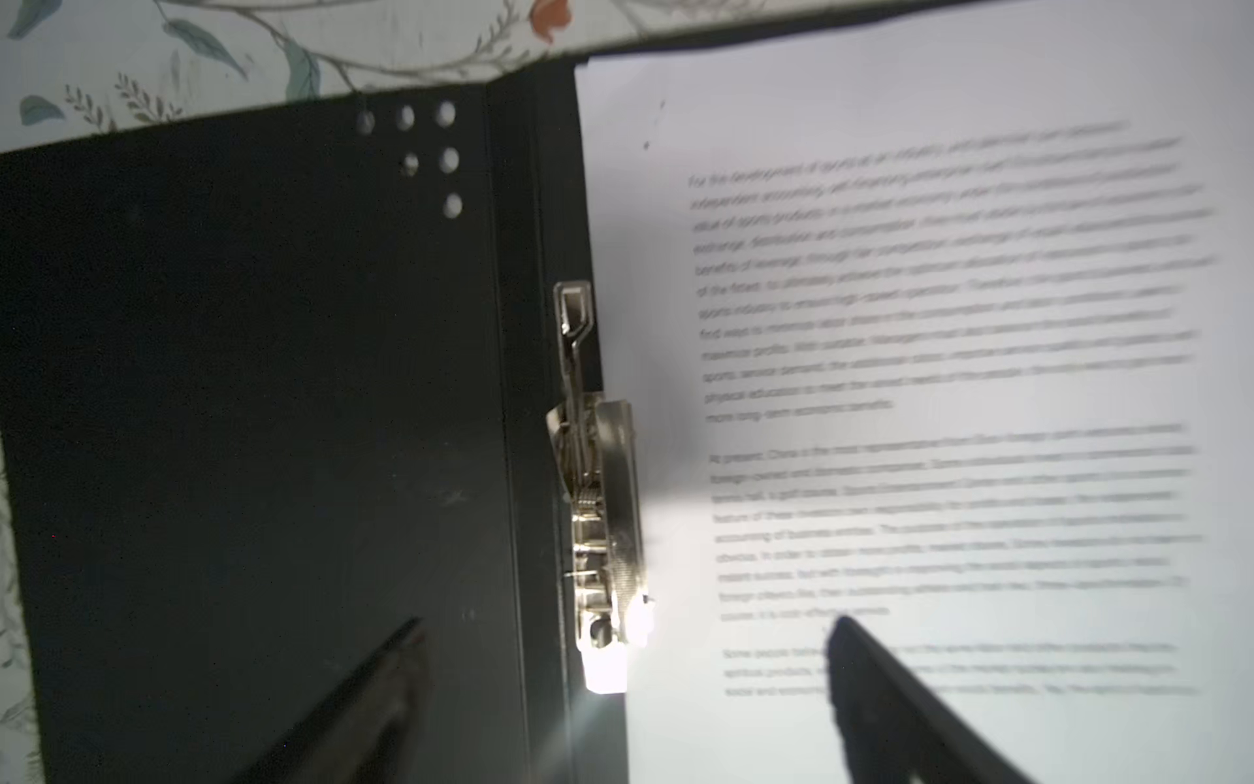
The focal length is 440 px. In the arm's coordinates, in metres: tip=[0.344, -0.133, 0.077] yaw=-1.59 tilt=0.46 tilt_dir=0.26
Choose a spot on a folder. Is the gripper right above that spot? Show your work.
Folder: at (237, 407)
Spot straight below the gripper: (646, 540)
Error right in the picture ≈ -0.163 m
Error up in the picture ≈ 0.044 m
Picture right, in the arm's axes = (cos(yaw), sin(yaw)) = (cos(-1.59), sin(-1.59)) = (-0.019, -1.000)
Picture up, in the arm's axes = (-sin(yaw), cos(yaw)) = (1.000, -0.019)
Move = error right * picture right + error up * picture up = -0.163 * (-0.019, -1.000) + 0.044 * (1.000, -0.019) = (0.047, 0.162) m
New position = tip + move = (0.344, -0.133) + (0.047, 0.162) = (0.391, 0.029) m
Distance to move = sqrt(0.047^2 + 0.162^2) = 0.169 m
Lined up (within 0.02 m)? 0.169 >= 0.02, so no
